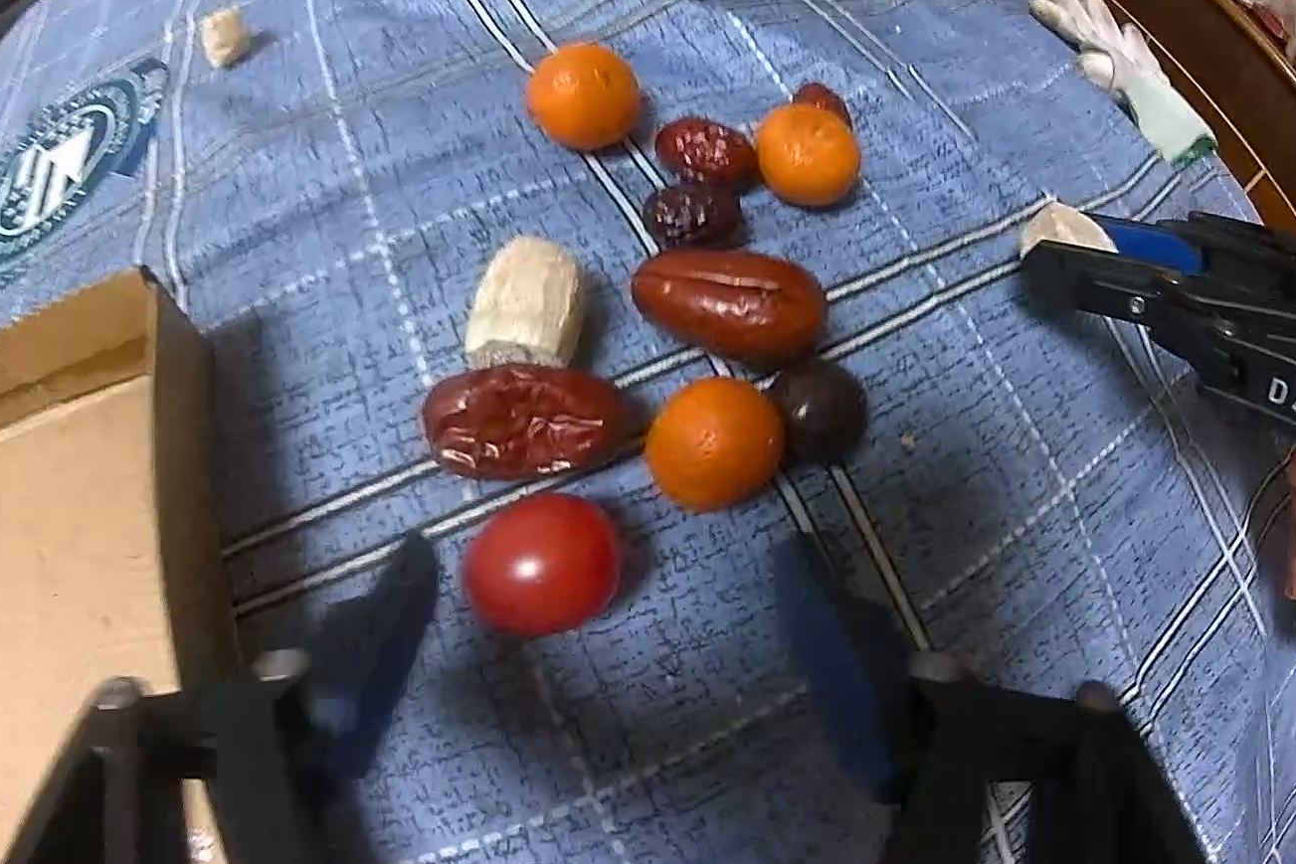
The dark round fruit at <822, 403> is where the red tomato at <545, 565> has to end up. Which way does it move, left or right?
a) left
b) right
b)

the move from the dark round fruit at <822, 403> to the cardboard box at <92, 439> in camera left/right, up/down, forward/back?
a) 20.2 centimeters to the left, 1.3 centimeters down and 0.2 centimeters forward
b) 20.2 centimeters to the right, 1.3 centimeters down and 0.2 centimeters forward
a)

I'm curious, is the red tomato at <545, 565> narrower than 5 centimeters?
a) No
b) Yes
b)

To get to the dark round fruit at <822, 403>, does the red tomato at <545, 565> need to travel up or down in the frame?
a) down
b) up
b)

